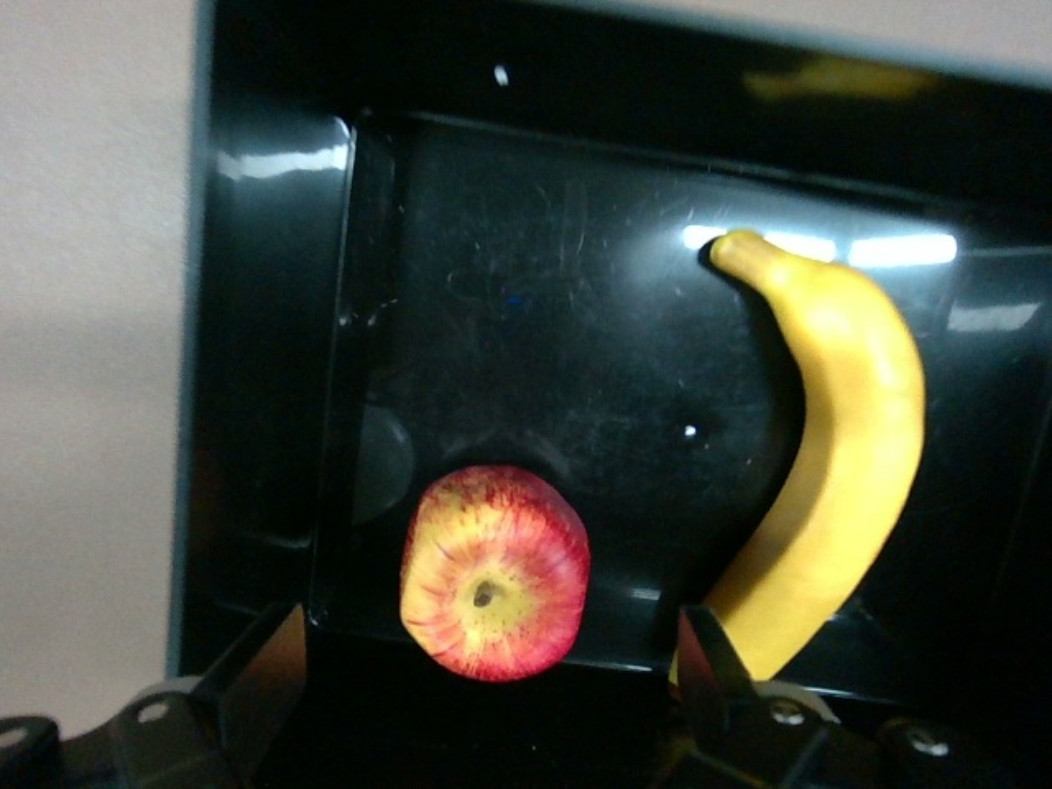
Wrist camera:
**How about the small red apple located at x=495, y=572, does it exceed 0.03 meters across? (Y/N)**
Y

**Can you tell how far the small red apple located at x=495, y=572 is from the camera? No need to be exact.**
Depth: 8 inches.

